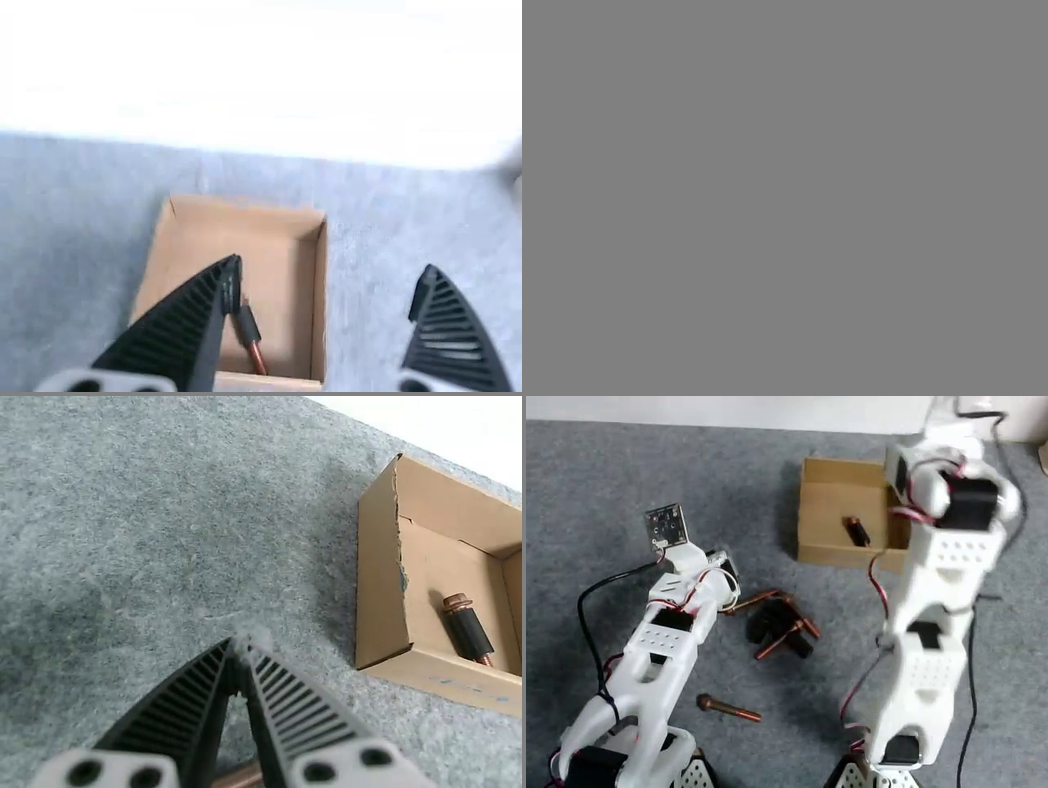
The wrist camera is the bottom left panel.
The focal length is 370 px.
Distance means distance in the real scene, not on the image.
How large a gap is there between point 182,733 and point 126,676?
106 millimetres

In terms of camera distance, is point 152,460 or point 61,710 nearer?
point 61,710

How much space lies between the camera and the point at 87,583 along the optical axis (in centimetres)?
19.4

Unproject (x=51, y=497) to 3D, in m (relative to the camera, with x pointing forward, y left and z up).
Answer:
(0.209, 0.119, 0.053)

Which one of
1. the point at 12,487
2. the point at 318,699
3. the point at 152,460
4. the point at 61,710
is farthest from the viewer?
the point at 152,460

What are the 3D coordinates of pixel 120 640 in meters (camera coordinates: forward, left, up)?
(0.187, 0.071, -0.025)

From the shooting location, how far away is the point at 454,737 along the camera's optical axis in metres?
0.232

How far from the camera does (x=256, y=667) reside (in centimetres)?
11.1

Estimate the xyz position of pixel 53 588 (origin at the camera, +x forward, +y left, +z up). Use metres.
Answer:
(0.187, 0.105, 0.001)

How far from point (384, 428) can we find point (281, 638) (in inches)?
10.23

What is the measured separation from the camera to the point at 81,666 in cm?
17.6

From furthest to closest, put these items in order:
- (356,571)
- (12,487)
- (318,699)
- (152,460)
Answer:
(356,571)
(152,460)
(12,487)
(318,699)

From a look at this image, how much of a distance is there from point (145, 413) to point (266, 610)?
0.166 m

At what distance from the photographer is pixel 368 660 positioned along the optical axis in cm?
21.8

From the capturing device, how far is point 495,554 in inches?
12.88

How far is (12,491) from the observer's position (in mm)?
202

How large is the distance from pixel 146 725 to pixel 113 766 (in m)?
0.016

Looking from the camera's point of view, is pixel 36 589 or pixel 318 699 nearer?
pixel 318 699

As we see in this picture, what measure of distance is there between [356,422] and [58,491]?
273 mm

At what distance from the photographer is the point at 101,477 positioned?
0.226m

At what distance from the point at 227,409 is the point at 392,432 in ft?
0.561

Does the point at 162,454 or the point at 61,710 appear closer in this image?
the point at 61,710

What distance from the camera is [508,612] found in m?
0.304
